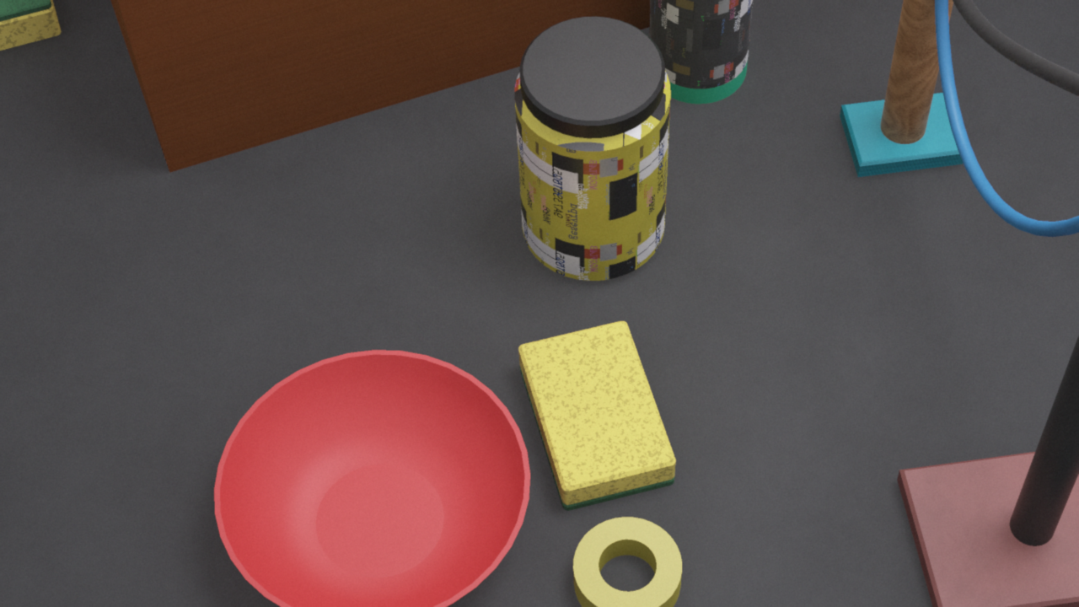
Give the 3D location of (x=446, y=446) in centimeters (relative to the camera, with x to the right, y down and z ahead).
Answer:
(-5.4, 8.3, 109.0)

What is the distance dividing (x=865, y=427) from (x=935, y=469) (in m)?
0.053

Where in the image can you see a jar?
(593, 147)

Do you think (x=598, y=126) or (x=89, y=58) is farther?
(x=89, y=58)

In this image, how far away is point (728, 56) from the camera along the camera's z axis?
3.990 ft

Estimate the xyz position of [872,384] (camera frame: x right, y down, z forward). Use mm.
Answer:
(198, 48, 1120)

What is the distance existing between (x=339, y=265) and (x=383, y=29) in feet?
0.503

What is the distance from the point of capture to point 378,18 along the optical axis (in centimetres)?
118.5

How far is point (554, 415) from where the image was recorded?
3.553 feet

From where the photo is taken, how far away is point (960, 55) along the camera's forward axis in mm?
1266

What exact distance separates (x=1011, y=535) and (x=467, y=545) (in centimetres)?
30.2

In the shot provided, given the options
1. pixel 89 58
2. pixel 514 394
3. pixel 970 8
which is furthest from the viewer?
pixel 89 58

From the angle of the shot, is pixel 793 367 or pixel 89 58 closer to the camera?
pixel 793 367

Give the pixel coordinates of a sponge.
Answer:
[596,416]

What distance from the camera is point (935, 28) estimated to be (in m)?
1.116

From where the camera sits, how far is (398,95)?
4.099ft

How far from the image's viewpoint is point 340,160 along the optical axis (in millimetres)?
1229

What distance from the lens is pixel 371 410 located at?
3.600 ft

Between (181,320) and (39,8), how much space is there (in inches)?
10.44
